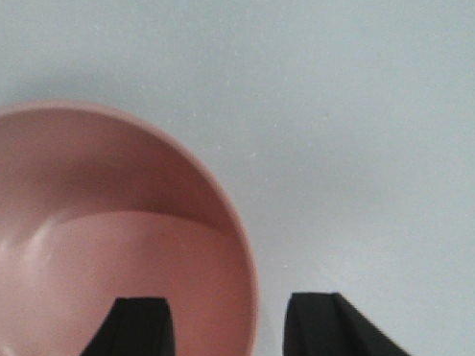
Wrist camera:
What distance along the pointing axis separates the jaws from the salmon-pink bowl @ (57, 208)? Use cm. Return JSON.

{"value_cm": 8.5}

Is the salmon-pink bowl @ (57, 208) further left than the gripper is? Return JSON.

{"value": true}

